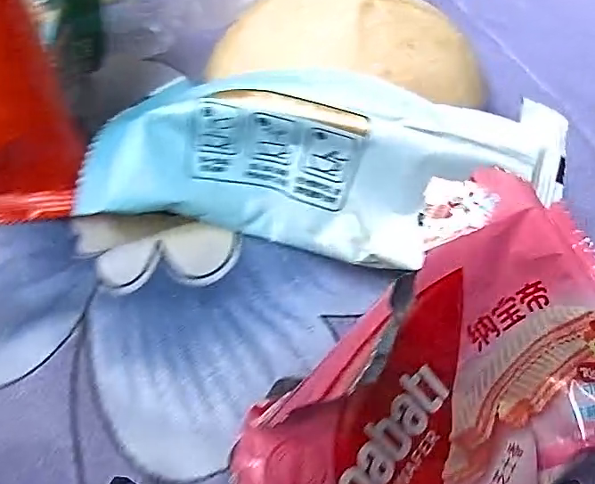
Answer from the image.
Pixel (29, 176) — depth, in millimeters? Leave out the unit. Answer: 147
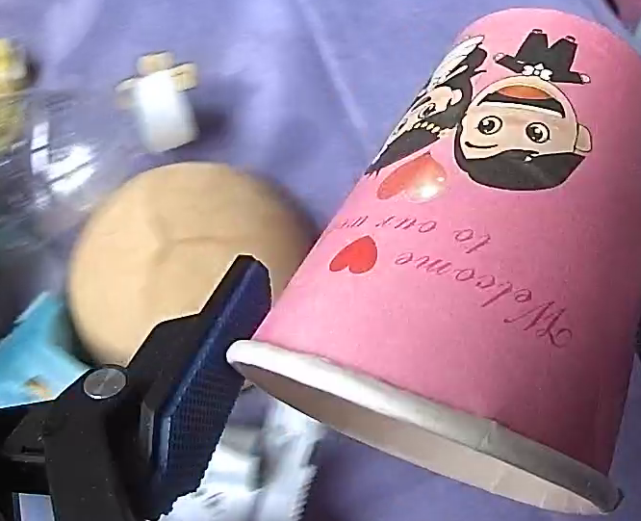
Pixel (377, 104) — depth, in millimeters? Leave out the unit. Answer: 266
